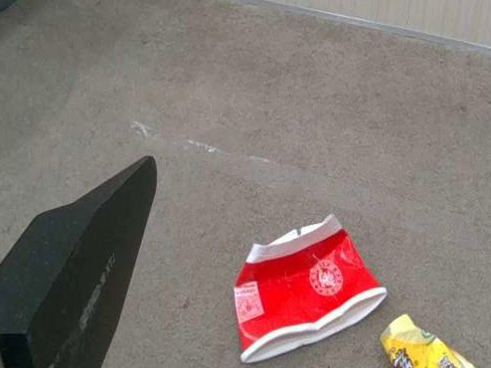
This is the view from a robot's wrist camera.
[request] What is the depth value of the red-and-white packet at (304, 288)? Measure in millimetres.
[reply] 553 mm.
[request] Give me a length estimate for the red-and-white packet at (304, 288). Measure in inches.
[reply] 6.0 in.
